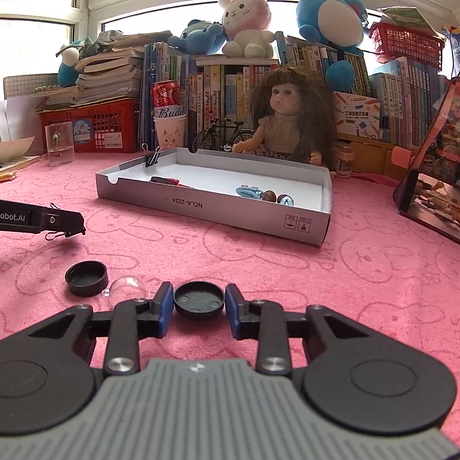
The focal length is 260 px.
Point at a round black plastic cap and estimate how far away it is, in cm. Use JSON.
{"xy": [86, 277], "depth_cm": 19.5}
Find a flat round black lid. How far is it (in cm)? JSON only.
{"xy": [199, 300], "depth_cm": 15.7}
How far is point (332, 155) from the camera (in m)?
0.478
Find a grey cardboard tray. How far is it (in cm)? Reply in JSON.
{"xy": [202, 209], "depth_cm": 29.0}
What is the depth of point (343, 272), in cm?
21.0
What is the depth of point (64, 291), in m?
0.183
